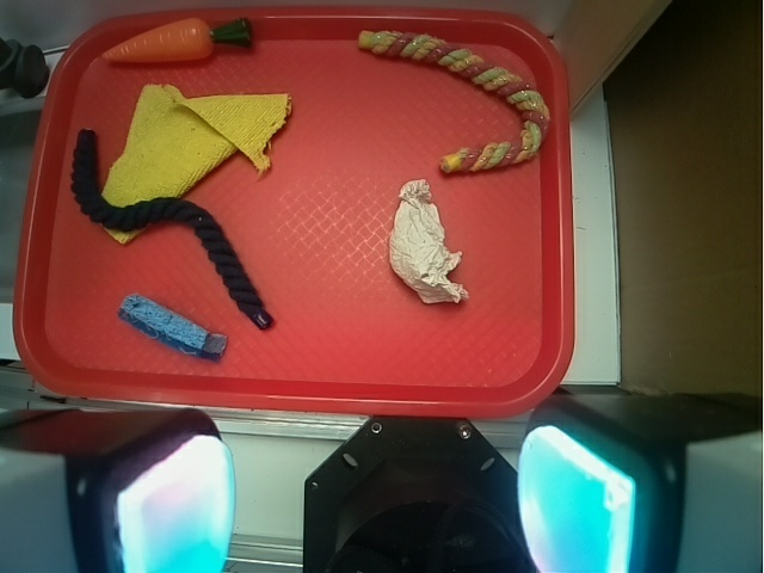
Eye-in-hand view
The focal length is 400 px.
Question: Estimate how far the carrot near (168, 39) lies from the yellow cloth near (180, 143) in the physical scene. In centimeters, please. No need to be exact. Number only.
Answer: 8

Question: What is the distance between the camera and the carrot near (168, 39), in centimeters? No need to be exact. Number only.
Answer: 28

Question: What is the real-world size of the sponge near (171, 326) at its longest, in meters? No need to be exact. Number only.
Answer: 0.07

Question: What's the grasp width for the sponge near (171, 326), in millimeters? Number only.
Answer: 21

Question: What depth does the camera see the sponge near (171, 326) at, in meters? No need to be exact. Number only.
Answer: 0.26

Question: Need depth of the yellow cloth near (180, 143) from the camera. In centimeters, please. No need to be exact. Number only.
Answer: 28

